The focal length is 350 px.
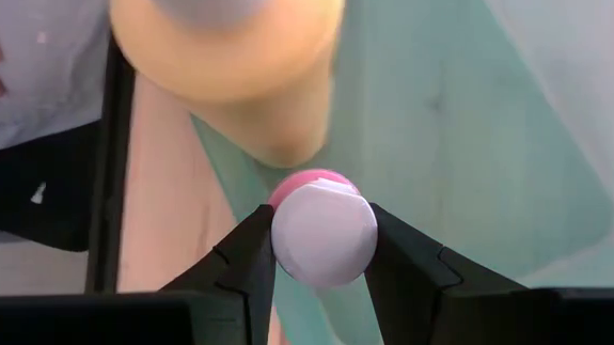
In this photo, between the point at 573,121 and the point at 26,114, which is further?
the point at 26,114

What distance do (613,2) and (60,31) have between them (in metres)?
0.449

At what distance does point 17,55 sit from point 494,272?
45.1cm

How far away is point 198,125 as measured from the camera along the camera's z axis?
0.207 m

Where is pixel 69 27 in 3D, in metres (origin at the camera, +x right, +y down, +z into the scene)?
(-0.241, -0.148, 0.337)

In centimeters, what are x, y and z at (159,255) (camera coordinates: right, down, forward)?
(-8.6, 4.9, 20.0)

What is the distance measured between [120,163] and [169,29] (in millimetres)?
162

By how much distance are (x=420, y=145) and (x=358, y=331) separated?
0.356ft

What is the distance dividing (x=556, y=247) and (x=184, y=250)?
0.674ft

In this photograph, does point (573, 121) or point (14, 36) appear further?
point (14, 36)

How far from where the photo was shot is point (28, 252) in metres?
1.024

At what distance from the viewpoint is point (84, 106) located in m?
0.353

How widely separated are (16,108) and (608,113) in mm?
505

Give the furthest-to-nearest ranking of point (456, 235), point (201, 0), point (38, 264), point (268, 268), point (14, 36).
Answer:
point (38, 264)
point (14, 36)
point (456, 235)
point (268, 268)
point (201, 0)

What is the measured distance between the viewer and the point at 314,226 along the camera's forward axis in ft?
0.287

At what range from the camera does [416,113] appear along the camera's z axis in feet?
0.663

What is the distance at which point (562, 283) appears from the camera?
19.0 cm

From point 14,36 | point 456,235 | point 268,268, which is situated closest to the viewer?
point 268,268

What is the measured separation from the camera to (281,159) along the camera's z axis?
0.176 meters

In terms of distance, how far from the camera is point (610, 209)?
192 mm

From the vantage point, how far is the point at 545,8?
0.204 m

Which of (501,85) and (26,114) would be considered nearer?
(501,85)

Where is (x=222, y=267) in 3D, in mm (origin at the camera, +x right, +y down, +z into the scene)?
(-16, 18, 66)
